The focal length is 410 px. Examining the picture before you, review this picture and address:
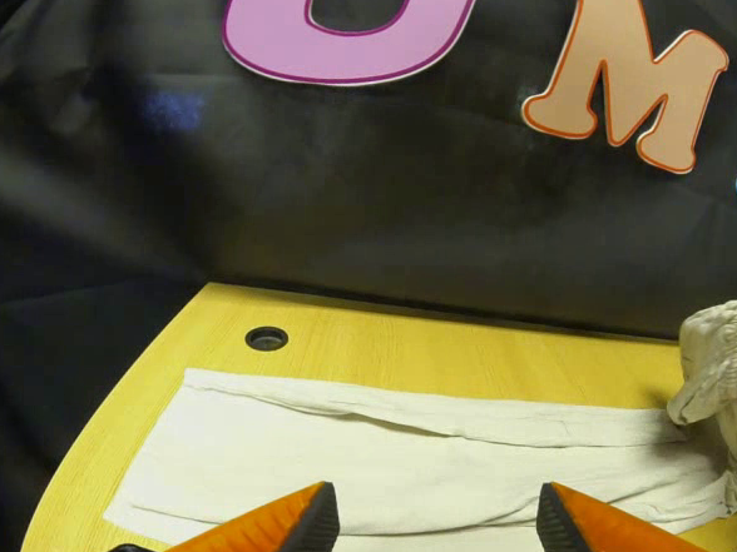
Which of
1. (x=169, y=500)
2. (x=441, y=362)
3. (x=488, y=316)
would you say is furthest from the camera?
(x=488, y=316)

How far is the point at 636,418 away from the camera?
1.182 ft

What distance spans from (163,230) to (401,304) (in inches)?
14.49

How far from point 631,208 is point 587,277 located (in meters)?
0.135

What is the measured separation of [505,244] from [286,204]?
0.945ft

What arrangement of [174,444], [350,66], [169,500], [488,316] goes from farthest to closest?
[488,316]
[350,66]
[174,444]
[169,500]

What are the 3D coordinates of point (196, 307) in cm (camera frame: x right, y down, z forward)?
(-25.6, 4.4, 55.3)

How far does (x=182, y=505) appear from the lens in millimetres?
242

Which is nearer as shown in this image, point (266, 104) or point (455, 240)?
point (266, 104)

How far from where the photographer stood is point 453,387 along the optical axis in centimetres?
43.0

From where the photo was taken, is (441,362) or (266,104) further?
(441,362)

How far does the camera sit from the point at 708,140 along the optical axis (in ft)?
1.315

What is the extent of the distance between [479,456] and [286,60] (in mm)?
491

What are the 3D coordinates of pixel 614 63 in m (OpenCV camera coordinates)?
(0.279, -0.316, 0.361)

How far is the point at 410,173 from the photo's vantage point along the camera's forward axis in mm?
458

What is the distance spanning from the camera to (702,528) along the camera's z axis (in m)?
0.205

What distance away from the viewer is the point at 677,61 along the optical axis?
348 mm

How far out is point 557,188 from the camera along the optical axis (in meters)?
0.460

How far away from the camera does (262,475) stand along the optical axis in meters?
0.287

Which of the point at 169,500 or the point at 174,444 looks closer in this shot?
the point at 169,500

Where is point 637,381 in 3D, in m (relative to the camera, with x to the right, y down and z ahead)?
(0.378, 0.163, 0.455)

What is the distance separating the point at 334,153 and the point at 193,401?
13.33 inches

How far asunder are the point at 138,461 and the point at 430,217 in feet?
1.448
